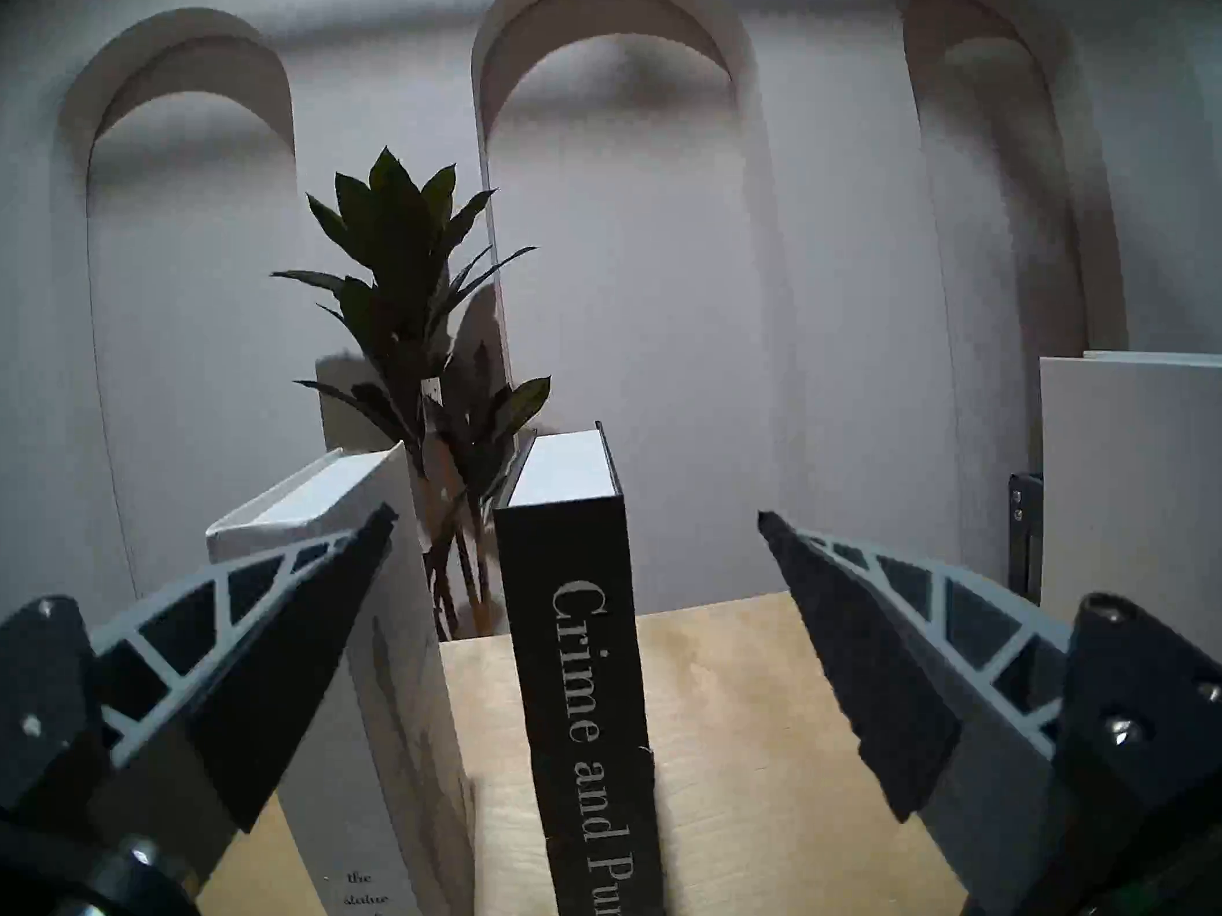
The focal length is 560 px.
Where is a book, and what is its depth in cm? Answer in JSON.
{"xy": [558, 517], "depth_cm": 16.7}
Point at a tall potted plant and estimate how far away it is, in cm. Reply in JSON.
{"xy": [398, 230], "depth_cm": 115.0}
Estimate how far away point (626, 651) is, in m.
0.169
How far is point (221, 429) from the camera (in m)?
1.588
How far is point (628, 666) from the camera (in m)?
0.169
